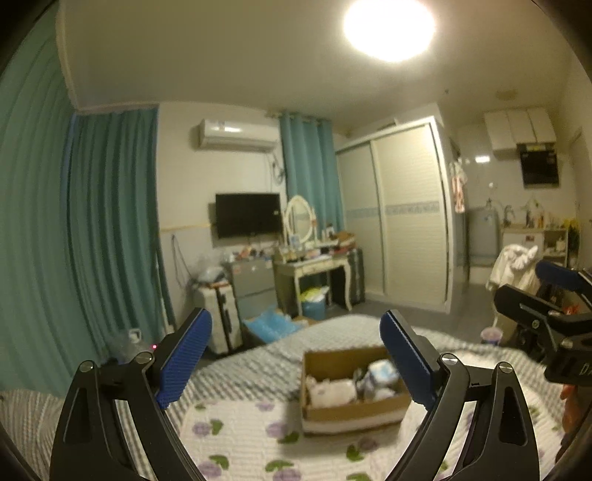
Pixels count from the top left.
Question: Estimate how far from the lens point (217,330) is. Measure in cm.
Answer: 170.5 cm.

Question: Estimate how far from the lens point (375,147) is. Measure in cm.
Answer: 241.0 cm.

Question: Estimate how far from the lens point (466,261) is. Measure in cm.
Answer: 256.1 cm.

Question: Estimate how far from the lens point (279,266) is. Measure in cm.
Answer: 229.7 cm.

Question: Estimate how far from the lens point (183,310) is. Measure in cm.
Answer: 191.2 cm.

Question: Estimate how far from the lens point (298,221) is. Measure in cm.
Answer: 260.1 cm.

